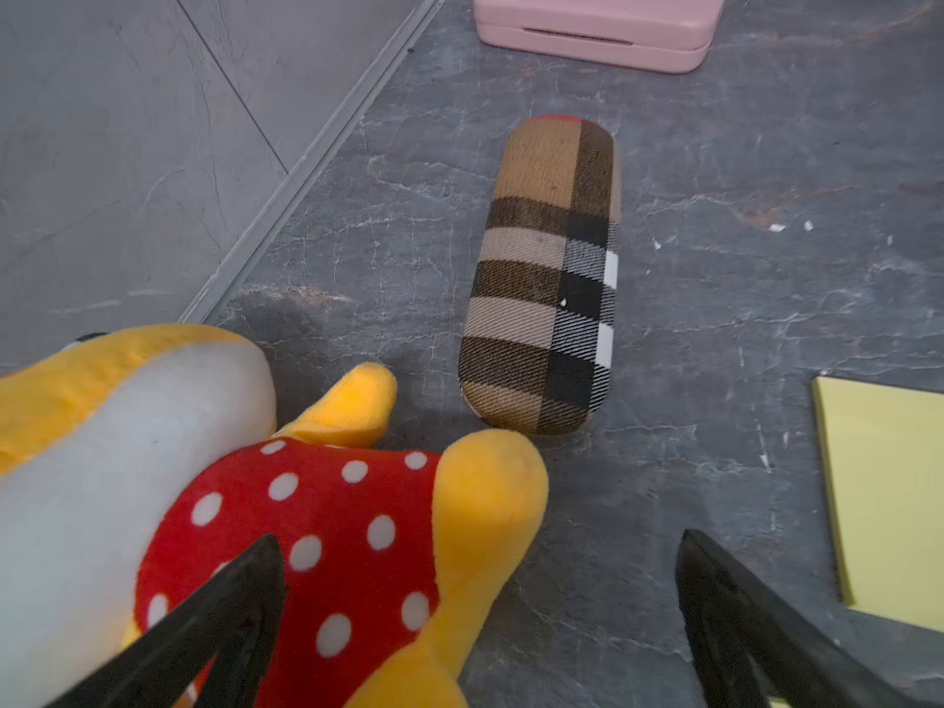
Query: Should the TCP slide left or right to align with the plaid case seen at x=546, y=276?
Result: right
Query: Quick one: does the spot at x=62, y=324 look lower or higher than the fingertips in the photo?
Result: Higher
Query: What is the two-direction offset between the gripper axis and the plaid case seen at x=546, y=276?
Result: 2.7 centimeters right, 3.7 centimeters up
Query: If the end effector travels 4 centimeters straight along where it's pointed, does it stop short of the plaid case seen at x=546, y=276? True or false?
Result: True
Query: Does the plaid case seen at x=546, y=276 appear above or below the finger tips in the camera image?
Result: Above
